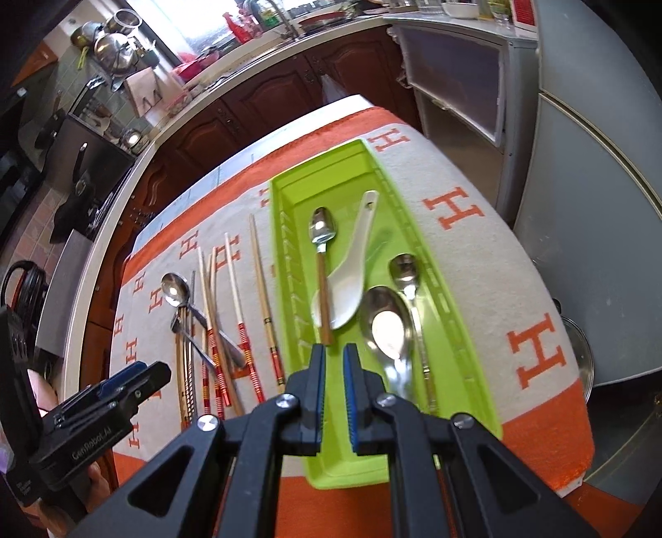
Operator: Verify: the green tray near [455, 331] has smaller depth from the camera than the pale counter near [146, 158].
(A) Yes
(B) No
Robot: A
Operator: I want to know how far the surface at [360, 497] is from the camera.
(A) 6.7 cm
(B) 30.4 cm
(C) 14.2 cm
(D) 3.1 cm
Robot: C
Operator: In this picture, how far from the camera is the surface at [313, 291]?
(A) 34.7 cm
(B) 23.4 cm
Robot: B
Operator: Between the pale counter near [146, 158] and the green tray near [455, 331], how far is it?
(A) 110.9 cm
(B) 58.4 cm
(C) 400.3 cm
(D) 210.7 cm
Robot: A
